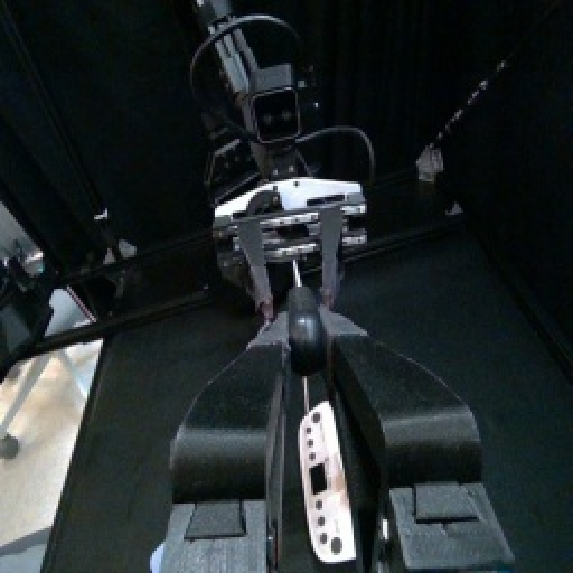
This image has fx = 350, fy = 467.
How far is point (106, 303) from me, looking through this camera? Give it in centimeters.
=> 91.2 centimeters
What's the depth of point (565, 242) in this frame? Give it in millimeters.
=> 485 millimeters
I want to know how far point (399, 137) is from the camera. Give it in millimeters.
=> 802 millimeters
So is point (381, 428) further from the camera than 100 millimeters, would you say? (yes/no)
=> no
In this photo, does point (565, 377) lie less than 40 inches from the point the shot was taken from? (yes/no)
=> yes
